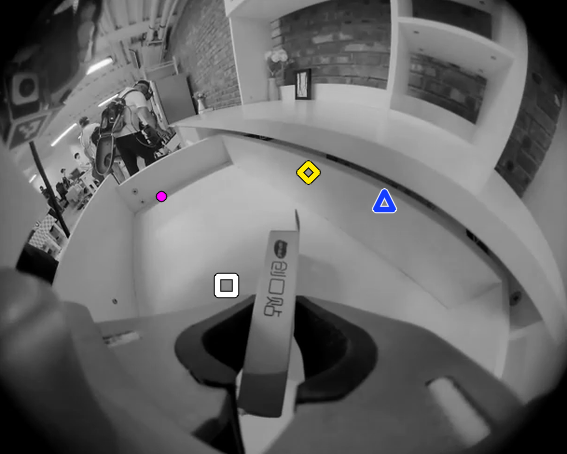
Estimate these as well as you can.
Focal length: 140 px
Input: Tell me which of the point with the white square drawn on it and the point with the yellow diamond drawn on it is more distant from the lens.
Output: the point with the yellow diamond drawn on it
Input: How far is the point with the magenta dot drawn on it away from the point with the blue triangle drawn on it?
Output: ~42.3 centimeters
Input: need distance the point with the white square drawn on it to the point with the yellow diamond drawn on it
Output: ~16.8 centimeters
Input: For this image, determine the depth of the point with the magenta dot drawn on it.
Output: ~27.4 centimeters
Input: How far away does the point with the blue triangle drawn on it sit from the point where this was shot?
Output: ~11.6 centimeters
